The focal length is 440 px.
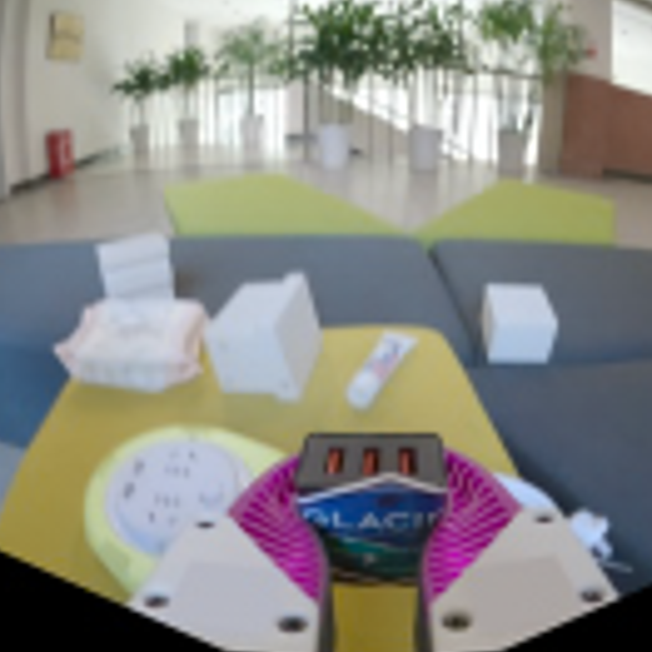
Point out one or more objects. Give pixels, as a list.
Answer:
- charger [370, 510]
- yellow table [107, 455]

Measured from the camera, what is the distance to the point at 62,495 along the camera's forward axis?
280mm

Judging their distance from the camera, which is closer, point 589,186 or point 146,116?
point 589,186

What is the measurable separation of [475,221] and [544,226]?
20.0 centimetres

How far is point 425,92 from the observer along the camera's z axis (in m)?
4.224

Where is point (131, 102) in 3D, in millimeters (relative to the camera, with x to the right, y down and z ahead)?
(-3211, -3440, 5791)

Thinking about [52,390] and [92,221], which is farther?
[92,221]

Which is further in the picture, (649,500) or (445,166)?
(445,166)

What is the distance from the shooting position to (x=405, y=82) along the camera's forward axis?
373.1cm

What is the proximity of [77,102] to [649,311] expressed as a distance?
633.5cm

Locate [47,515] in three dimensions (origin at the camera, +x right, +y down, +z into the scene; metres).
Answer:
(-0.220, 0.155, 0.259)

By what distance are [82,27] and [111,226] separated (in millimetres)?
4069

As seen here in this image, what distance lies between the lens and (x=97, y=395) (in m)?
0.392

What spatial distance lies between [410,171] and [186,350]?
3.836 metres

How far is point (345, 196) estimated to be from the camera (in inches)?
118.60

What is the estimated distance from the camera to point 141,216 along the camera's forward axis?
2.789 m

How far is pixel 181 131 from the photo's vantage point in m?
5.320

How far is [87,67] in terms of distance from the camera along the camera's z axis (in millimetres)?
4529
